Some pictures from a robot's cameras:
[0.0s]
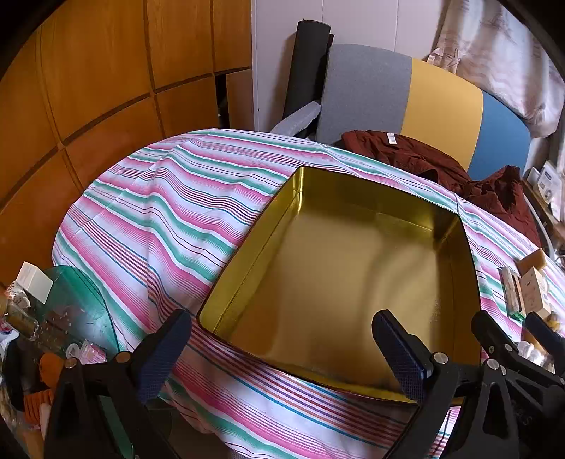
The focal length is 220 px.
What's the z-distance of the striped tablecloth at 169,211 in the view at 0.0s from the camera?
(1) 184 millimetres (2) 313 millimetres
(2) 313 millimetres
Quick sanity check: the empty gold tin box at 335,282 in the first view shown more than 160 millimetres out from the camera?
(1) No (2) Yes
(2) Yes
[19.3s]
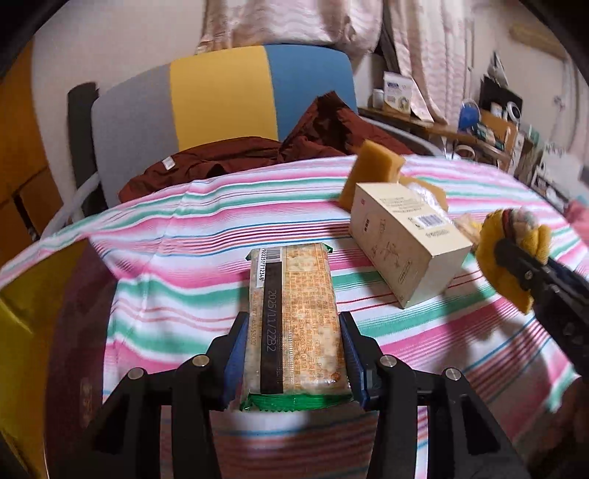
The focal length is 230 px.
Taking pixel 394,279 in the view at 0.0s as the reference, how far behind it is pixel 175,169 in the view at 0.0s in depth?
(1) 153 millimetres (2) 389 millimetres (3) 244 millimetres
(1) 153 millimetres
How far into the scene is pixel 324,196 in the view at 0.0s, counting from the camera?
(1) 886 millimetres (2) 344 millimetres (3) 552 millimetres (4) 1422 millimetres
(2) 344 millimetres
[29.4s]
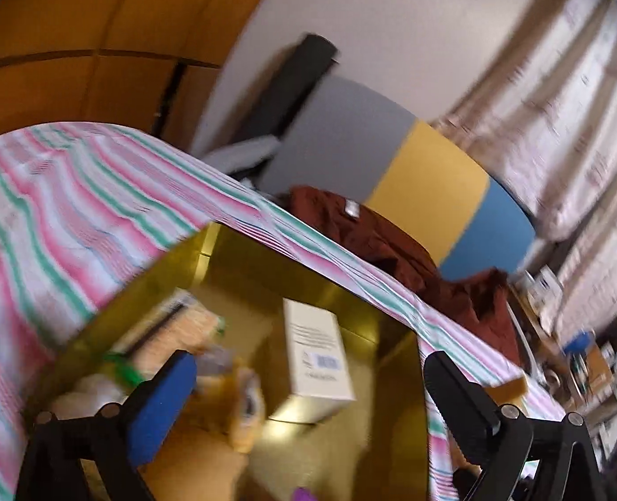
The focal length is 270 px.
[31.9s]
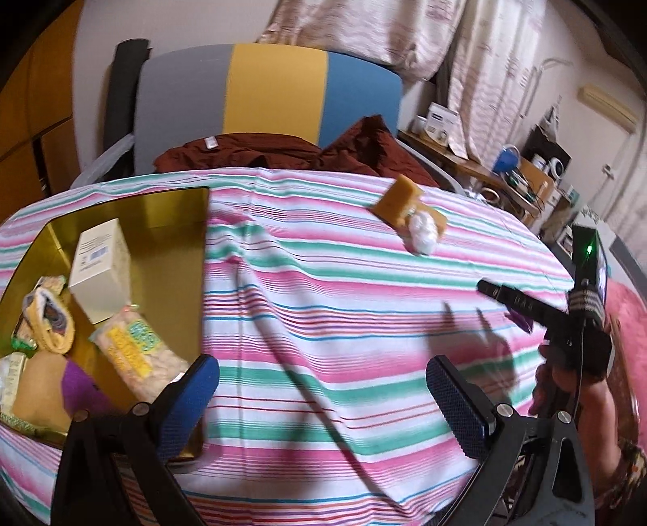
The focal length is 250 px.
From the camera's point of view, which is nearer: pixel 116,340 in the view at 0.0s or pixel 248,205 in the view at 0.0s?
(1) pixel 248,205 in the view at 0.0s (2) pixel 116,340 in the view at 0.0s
(2) pixel 116,340 in the view at 0.0s
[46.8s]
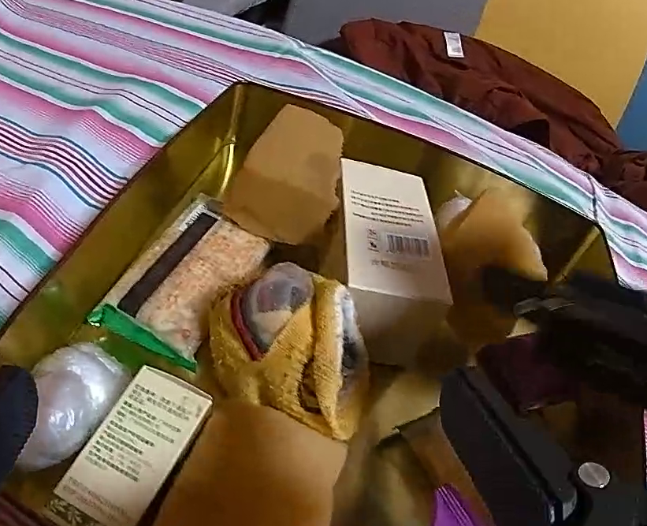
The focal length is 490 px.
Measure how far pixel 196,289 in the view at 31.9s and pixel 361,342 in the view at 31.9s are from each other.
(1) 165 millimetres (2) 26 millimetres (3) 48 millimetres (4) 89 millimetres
(1) 165 millimetres
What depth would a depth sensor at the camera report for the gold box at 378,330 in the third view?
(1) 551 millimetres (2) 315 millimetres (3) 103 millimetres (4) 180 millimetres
(2) 315 millimetres
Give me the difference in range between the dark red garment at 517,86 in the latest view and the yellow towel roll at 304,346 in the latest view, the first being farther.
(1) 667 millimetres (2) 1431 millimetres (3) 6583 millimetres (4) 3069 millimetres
(1) 667 millimetres
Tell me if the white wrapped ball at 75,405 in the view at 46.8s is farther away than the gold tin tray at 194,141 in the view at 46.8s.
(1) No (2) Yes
(1) No
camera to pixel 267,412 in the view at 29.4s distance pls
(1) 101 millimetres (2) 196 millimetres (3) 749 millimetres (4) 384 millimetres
(2) 196 millimetres
